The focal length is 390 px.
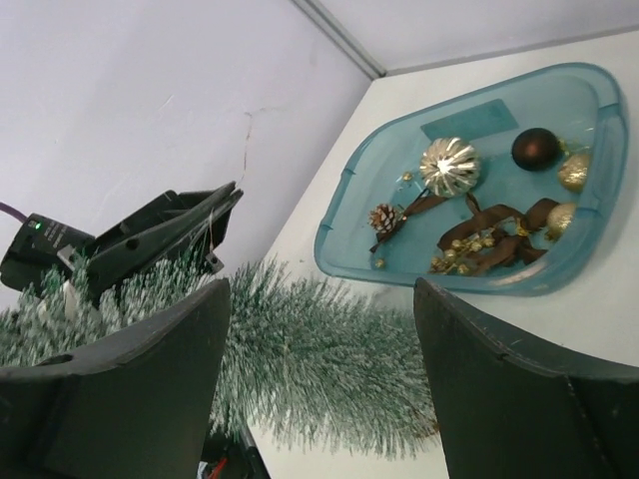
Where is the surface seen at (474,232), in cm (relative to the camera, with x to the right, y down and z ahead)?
(17.2, -1.1, 44.3)

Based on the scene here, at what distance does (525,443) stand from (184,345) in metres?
0.079

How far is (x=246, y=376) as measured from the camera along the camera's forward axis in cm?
23.8

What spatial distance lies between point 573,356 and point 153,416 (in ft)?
0.282

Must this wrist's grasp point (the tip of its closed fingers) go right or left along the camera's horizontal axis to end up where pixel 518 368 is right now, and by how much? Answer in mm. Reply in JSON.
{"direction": "right", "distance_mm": 36}

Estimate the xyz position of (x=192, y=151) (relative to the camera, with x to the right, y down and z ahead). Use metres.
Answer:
(-0.268, -0.185, 0.794)

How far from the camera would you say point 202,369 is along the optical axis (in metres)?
0.114

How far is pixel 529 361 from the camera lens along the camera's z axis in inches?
2.74

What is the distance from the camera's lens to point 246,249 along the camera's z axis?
902 mm

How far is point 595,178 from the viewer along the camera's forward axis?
0.303m

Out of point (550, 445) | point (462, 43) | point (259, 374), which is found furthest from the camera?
point (462, 43)

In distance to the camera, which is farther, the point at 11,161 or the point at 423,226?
the point at 11,161

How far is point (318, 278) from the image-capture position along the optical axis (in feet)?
2.228

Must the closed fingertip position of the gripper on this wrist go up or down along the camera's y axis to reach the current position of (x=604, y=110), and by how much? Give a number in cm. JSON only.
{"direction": "up", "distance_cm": 12.8}

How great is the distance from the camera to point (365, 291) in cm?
56.8

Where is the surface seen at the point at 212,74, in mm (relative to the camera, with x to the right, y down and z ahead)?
(-221, -332, 768)

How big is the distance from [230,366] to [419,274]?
22.5 centimetres

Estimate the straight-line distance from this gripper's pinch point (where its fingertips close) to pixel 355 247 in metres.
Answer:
0.449

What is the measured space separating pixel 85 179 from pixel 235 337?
65.6cm

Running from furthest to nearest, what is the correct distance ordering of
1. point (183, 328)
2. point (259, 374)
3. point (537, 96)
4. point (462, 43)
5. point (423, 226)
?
point (462, 43), point (423, 226), point (537, 96), point (259, 374), point (183, 328)

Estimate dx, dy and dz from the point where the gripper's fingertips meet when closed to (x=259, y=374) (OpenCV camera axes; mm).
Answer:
(-39, 66, 92)

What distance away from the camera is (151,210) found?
30.8 centimetres

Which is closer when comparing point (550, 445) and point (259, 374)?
point (550, 445)

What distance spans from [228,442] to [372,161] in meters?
0.502

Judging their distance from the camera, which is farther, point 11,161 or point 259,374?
point 11,161

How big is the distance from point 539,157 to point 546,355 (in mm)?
405

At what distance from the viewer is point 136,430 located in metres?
0.075
